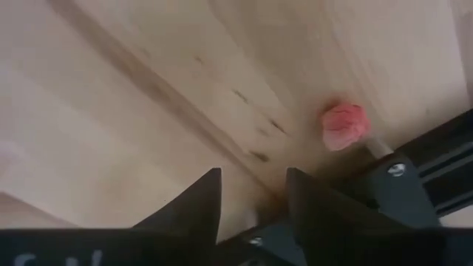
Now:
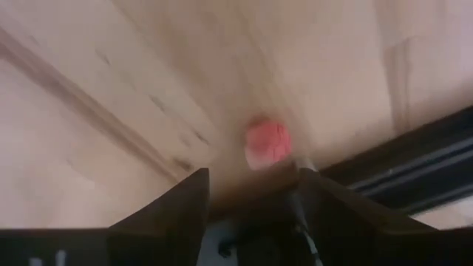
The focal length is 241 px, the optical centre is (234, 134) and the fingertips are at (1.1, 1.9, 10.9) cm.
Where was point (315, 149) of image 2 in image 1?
[386, 129]
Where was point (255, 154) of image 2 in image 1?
[332, 135]
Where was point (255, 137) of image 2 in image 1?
[331, 120]
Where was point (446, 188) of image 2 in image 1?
out of view
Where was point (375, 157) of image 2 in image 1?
[449, 132]
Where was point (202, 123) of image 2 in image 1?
[278, 110]
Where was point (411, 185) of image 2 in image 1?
out of view
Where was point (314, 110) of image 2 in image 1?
[386, 88]
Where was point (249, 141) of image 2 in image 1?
[324, 125]
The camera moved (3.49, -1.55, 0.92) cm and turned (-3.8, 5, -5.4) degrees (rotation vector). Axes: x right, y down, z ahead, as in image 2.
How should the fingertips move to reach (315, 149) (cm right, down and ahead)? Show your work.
In image 1: (386, 129)
Lens distortion: small
Without the rotation = (386, 129) rotated by (3.8, -5, 5.4) degrees = (359, 126)
Parallax in x = 359 - 315 = 44 px
Pixels from centre = 359 - 234 = 125 px
Depth = (focal length * move right - pixels from centre * move ahead) / parallax = (241 * 3.49 - 125 * 0.92) / 44 = (841.09 - 115) / 44 = 726.09 / 44 = 16.5 cm
Right of the camera = (x - centre x) * depth / focal length = (315 - 234) * 16.5 / 241 = 5.5 cm
Down from the camera = (y - centre y) * depth / focal length = (149 - 134) * 16.5 / 241 = 1.0 cm
From the fingertips = (right, down, depth) - fingertips = (5.5, 1.0, 16.5) - (1.1, 1.9, 10.9) = (4.4, -0.9, 5.6) cm
Would the fingertips close on that exact spot? no
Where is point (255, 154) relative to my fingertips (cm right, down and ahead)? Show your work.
In image 1: (332, 135)
Lens distortion: small
Without the rotation = (332, 135) rotated by (3.8, -5, 5.4) degrees = (309, 127)
Parallax in x = 309 - 255 = 54 px
Pixels from centre = 309 - 234 = 75 px
Depth = (focal length * move right - pixels from centre * move ahead) / parallax = (241 * 3.49 - 75 * 0.92) / 54 = (841.09 - 69) / 54 = 772.09 / 54 = 14.3 cm
Right of the camera = (x - centre x) * depth / focal length = (255 - 234) * 14.3 / 241 = 1.2 cm
Down from the camera = (y - centre y) * depth / focal length = (154 - 134) * 14.3 / 241 = 1.2 cm
From the fingertips = (right, down, depth) - fingertips = (1.2, 1.2, 14.3) - (1.1, 1.9, 10.9) = (0.1, -0.7, 3.4) cm
Would the fingertips close on that exact spot? no
